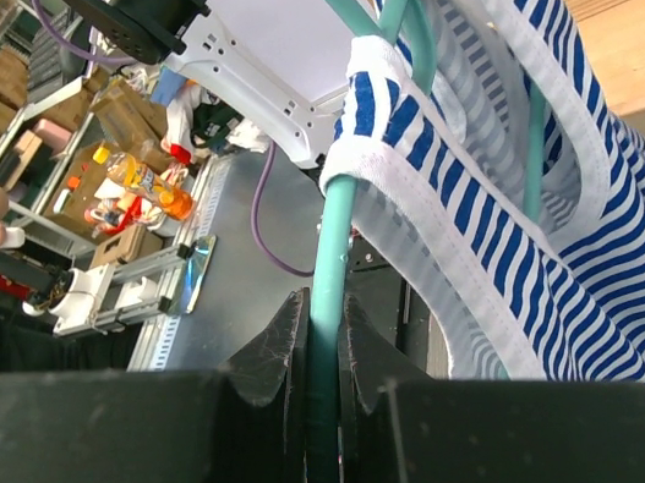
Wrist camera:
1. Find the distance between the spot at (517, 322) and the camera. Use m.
0.162 m.
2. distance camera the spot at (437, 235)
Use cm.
14.4 cm.
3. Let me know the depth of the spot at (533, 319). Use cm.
16.8 cm.
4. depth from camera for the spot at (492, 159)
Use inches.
7.9 in.
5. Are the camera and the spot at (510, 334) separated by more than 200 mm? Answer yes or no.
No.
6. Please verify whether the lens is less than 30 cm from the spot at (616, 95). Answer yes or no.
No.
